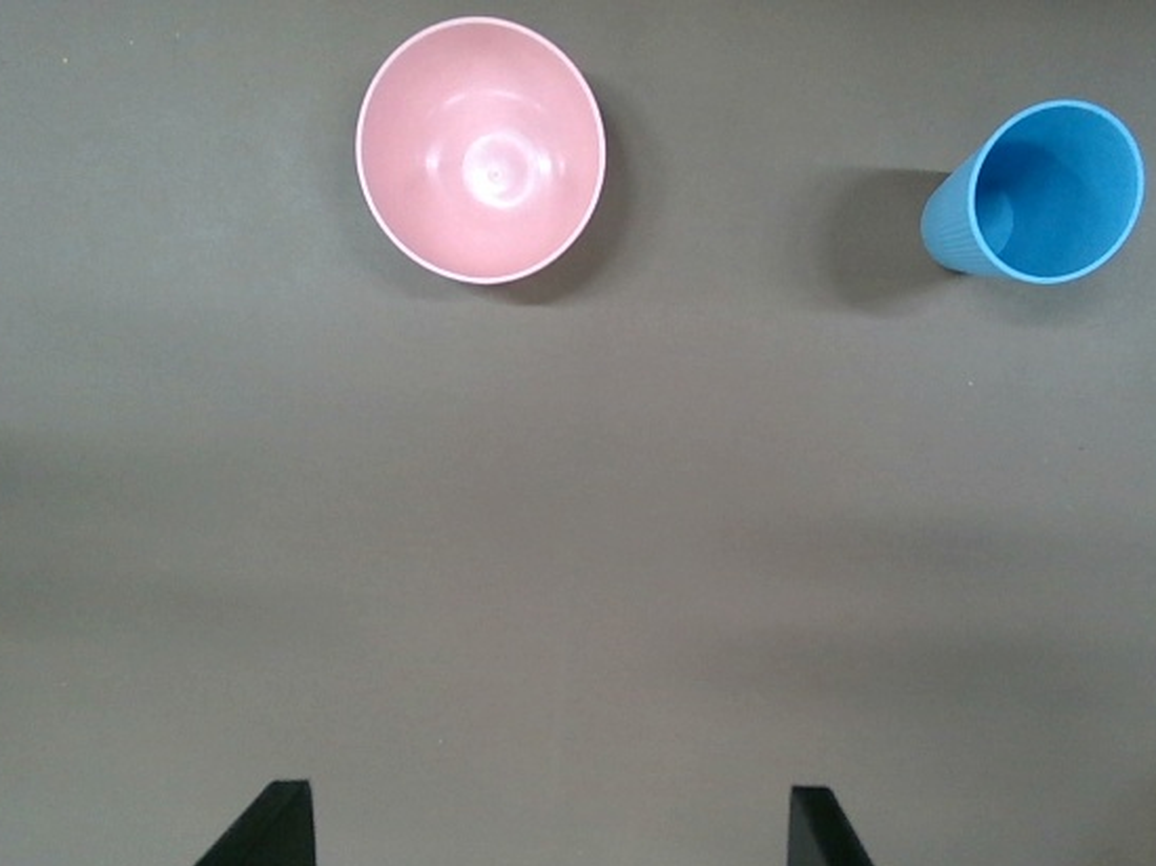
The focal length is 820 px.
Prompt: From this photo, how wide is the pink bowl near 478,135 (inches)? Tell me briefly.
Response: The width across the pink bowl near 478,135 works out to 5 inches.

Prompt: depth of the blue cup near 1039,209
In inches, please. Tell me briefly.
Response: The distance between the lens and the blue cup near 1039,209 is 18 inches.

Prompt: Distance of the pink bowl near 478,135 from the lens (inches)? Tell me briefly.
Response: The pink bowl near 478,135 appears at a camera distance of 19 inches.

